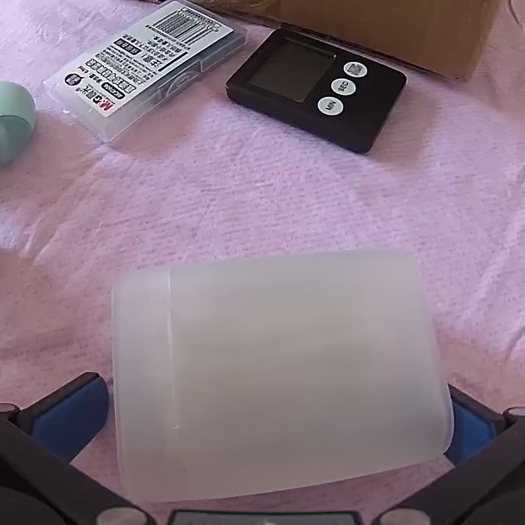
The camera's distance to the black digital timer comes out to 19.4 centimetres.
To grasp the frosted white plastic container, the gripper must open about 5.6 centimetres.
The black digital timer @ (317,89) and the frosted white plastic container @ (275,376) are 13.4 centimetres apart.
